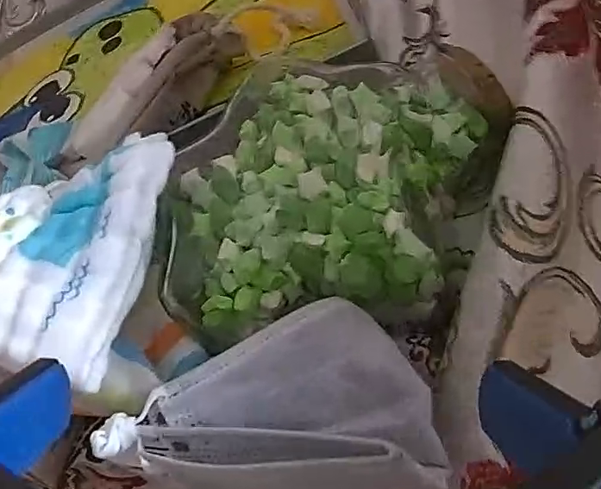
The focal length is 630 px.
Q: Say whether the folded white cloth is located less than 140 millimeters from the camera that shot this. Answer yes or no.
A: no
